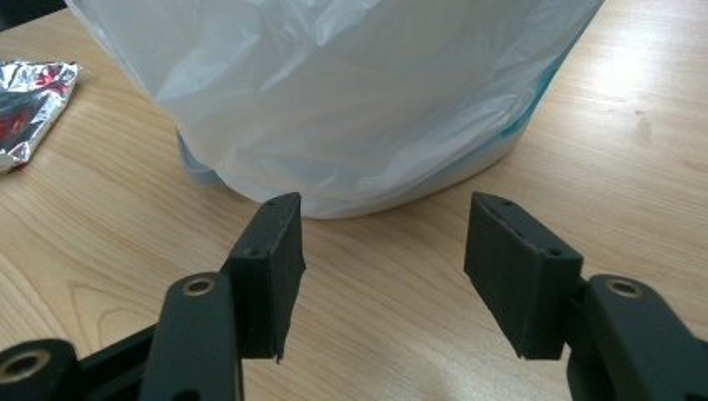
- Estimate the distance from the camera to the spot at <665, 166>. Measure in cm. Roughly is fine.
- 20 centimeters
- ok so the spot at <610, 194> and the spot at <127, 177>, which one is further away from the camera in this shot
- the spot at <127, 177>
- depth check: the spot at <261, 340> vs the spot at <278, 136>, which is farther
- the spot at <278, 136>
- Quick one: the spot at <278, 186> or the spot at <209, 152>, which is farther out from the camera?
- the spot at <278, 186>
